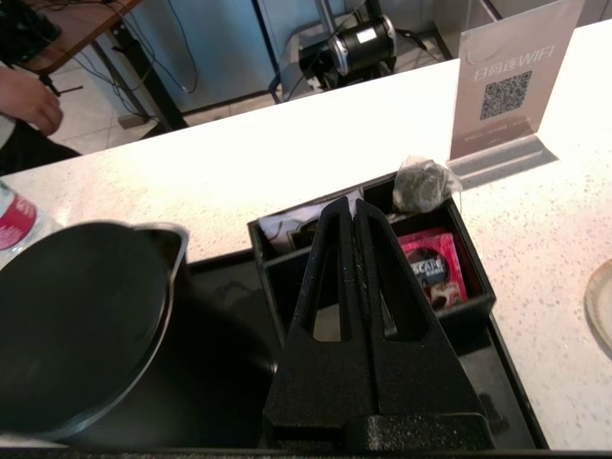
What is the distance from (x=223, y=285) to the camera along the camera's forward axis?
1.400ft

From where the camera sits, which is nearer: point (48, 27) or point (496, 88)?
point (496, 88)

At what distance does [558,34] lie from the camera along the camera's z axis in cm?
33.8

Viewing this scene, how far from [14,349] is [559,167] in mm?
477

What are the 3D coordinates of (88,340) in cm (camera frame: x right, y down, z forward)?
(-11.0, 5.7, 21.2)

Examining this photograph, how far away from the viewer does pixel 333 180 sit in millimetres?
470

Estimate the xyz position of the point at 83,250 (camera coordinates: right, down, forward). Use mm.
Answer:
(-128, 12, 241)

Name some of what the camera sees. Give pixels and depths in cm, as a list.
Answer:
- organiser (468, 310): 30.3 cm
- kettle (61, 325): 21.9 cm

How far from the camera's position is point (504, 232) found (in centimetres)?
39.4

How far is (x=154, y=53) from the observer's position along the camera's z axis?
1.572 meters

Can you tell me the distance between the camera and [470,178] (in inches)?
17.04

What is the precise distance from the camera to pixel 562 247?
0.375 m

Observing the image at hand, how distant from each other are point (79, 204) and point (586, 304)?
1.867 ft

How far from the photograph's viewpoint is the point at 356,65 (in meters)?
1.214

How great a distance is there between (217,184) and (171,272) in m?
0.283

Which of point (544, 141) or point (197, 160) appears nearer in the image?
point (544, 141)

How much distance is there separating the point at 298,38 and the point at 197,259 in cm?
141.2

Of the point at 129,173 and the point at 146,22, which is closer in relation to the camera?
the point at 129,173
